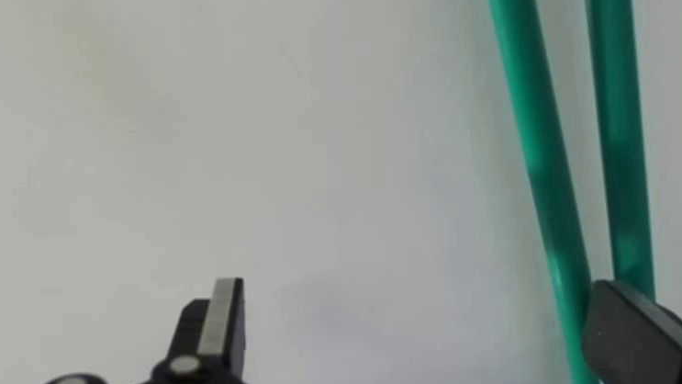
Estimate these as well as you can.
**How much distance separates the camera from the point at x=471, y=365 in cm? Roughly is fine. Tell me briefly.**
Depth: 19 cm.

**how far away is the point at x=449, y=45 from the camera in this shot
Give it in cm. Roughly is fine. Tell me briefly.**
About 15 cm.

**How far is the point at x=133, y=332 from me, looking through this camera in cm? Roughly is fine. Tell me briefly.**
Looks like 17 cm.

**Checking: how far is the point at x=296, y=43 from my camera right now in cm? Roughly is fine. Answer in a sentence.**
The point at x=296, y=43 sits about 15 cm away.

